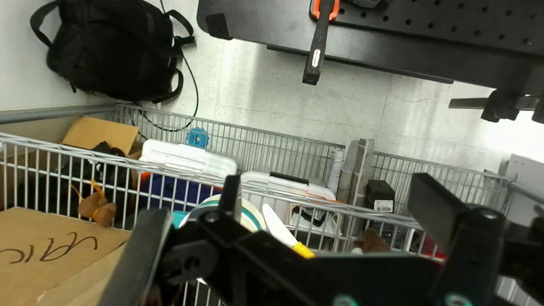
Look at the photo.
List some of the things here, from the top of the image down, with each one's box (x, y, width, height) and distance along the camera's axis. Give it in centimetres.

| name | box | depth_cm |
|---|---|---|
| black backpack | [30, 0, 165, 103] | 93.6 |
| orange black clamp | [303, 0, 37, 85] | 35.0 |
| blue plastic object | [186, 128, 24, 20] | 120.7 |
| white plastic container | [139, 139, 98, 39] | 94.1 |
| white plastic container | [241, 171, 94, 57] | 90.7 |
| small black box | [365, 180, 30, 33] | 93.1 |
| brown plush toy | [78, 192, 38, 35] | 49.8 |
| cardboard box | [0, 207, 130, 99] | 41.5 |
| brown plush toy | [354, 228, 37, 25] | 44.0 |

